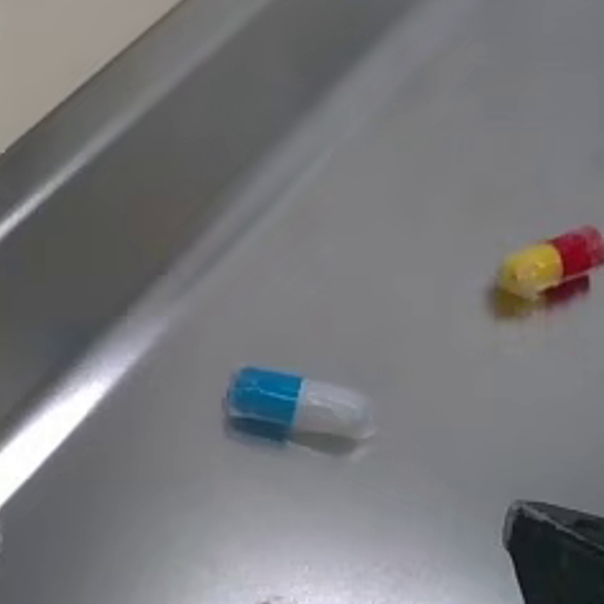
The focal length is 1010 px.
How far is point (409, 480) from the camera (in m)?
0.147
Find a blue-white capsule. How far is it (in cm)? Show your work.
Position in the image: (273, 398)
Edge pixels: (231, 388), (369, 423)
Apparent span = √((369 - 231)² + (423 - 388)²) = 142 px
Actual span ≈ 2.1 cm
Depth = focal length × actual span / apparent span = 1010 × 2.1 / 142 = 14.9 cm
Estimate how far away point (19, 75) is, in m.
0.194
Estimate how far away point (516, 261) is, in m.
0.161
